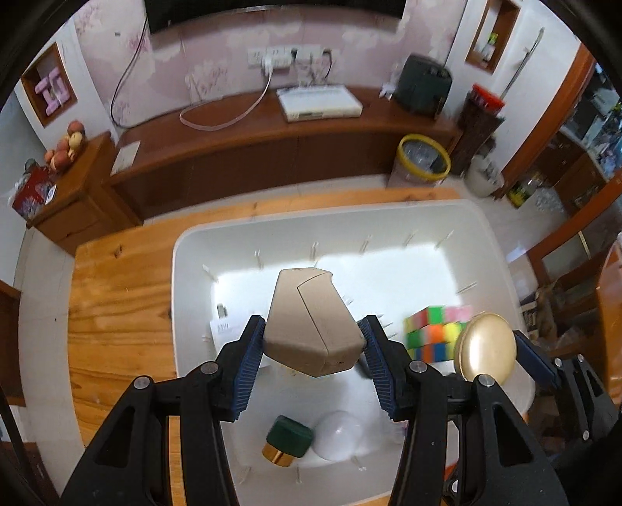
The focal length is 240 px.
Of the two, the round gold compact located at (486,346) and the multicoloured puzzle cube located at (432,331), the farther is the multicoloured puzzle cube.
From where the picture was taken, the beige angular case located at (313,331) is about 9.7 cm away.
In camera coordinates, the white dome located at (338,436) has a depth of 18.7 cm.
